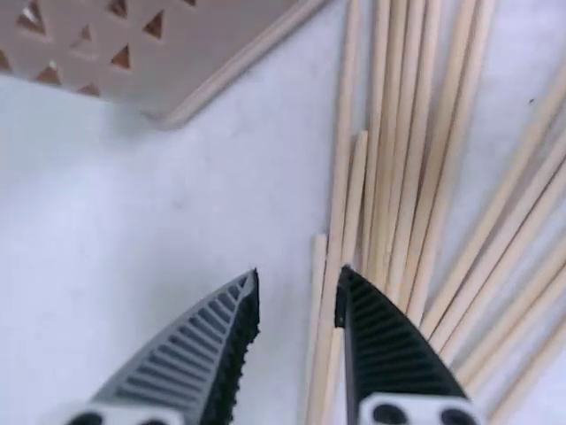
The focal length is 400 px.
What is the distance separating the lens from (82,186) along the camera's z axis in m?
0.20

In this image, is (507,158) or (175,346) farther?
(507,158)

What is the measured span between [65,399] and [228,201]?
0.15m

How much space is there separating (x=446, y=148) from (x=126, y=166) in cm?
14.6

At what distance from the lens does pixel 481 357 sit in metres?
0.15

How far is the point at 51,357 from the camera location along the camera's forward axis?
8.60 inches

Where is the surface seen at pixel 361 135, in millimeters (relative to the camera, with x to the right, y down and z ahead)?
(32, -32, 164)

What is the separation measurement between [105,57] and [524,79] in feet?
0.48

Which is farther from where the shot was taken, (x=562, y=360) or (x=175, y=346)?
(x=562, y=360)

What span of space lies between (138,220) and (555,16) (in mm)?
193

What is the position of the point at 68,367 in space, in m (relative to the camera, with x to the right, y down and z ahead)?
(-0.116, 0.082, 0.216)

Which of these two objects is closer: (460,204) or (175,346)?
(175,346)

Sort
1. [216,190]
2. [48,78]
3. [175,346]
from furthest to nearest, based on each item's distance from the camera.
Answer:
[216,190], [48,78], [175,346]

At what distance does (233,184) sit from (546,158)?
0.12 metres

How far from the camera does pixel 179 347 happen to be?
0.10 meters

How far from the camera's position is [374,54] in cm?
15.9

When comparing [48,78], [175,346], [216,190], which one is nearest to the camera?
[175,346]

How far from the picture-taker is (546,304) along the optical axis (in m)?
0.15

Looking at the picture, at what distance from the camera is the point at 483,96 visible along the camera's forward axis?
15.0 cm

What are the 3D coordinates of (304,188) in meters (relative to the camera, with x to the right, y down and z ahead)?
(0.009, -0.011, 0.172)

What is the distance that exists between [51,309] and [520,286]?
225 millimetres

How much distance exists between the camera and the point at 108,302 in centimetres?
20.6

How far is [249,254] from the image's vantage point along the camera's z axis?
18.2 cm
